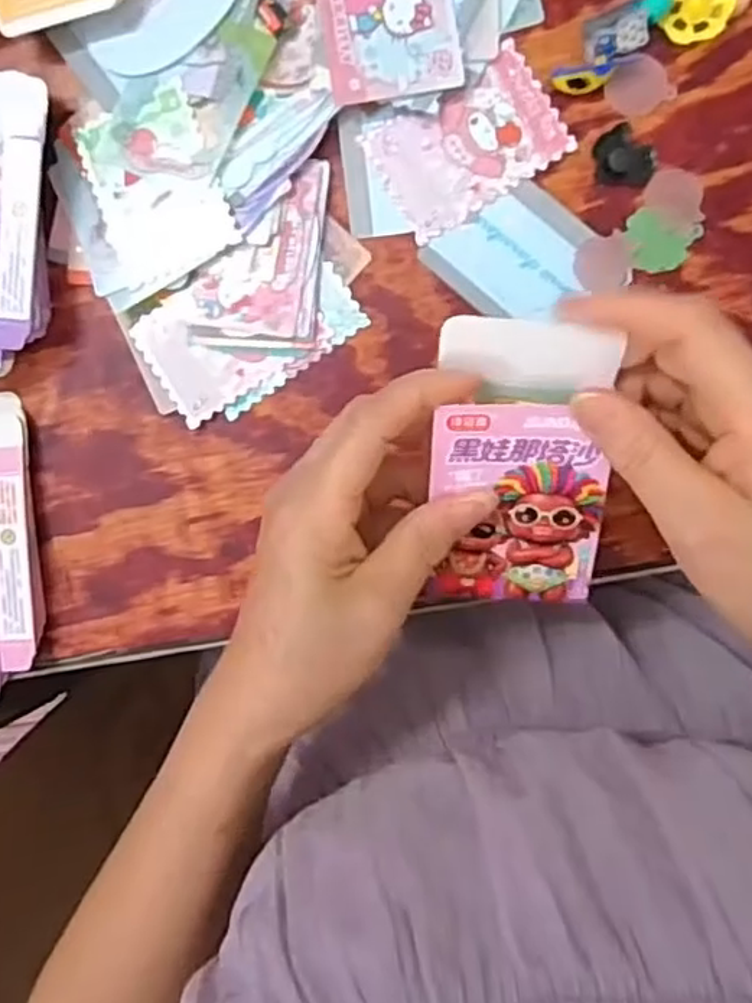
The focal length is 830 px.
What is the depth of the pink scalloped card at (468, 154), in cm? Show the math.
Opposite edges: (388, 192), (550, 98)
Physical span ~ 9.2 cm
Span in pixels = sqrt((550 - 388)**2 + (192 - 98)**2) = 187 px
Distance from the camera = focal length * physical span / span in pixels = 830 * 9.2 / 187 = 40.8 cm
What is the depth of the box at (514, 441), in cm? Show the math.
Opposite edges: (531, 319), (509, 599)
Physical span ~ 10.7 cm
Span in pixels = sqrt((531 - 509)**2 + (599 - 319)**2) = 281 px
Distance from the camera = focal length * physical span / span in pixels = 830 * 10.7 / 281 = 31.6 cm
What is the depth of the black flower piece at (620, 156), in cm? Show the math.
Opposite edges: (624, 122), (625, 186)
Physical span ~ 3.0 cm
Span in pixels = sqrt((625 - 624)**2 + (186 - 122)**2) = 64 px
Distance from the camera = focal length * physical span / span in pixels = 830 * 3.0 / 64 = 38.9 cm
